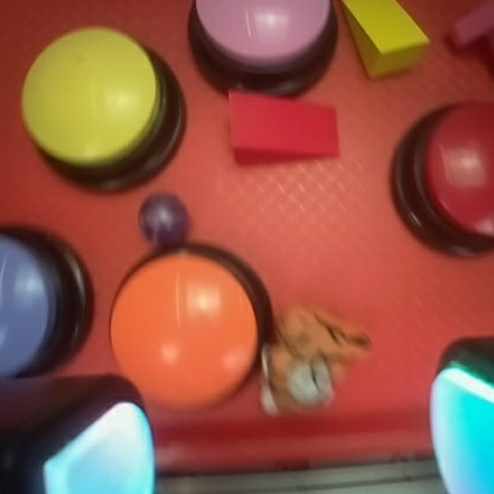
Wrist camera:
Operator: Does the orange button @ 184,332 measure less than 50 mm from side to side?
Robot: no
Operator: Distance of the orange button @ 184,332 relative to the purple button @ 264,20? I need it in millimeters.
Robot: about 164 mm
